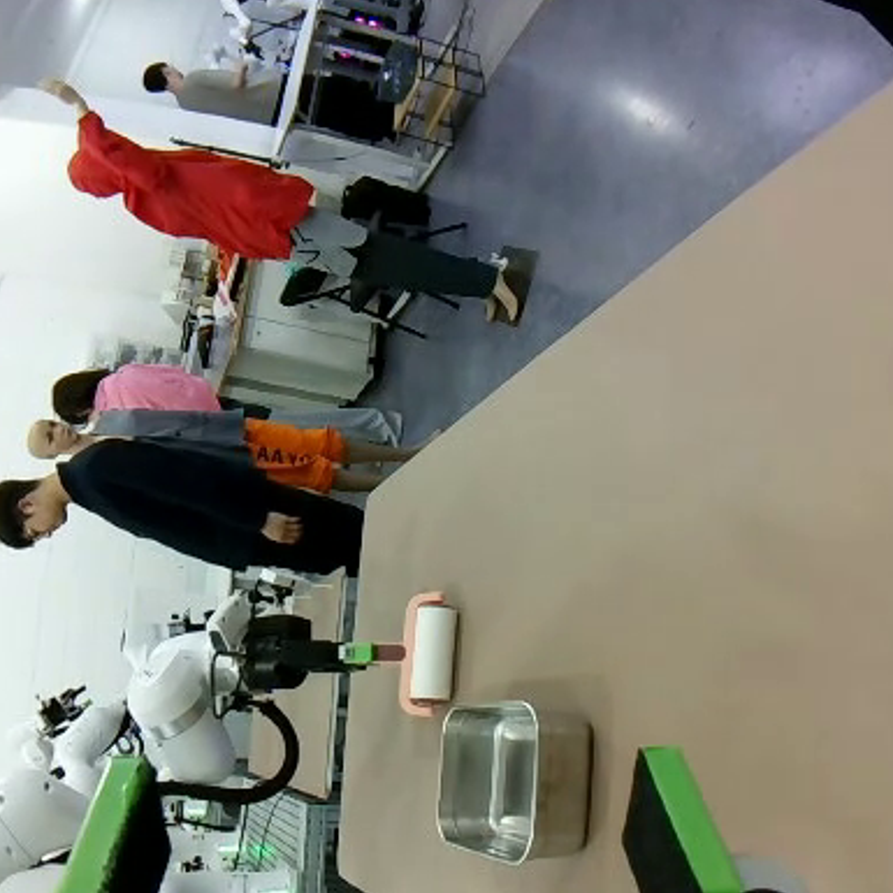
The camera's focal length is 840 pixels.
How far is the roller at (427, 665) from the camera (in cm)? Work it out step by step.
True size ≈ 13.8 cm
Edges: (424, 716), (433, 593)
Apparent size = √((433 - 424)² + (716 - 593)²) = 123 px
Distance from the camera = focal length × true size / apparent size = 840 × 13.8 / 123 = 94.2 cm
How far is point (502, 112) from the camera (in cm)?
329.4
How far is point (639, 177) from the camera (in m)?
2.185
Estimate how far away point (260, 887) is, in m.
2.083
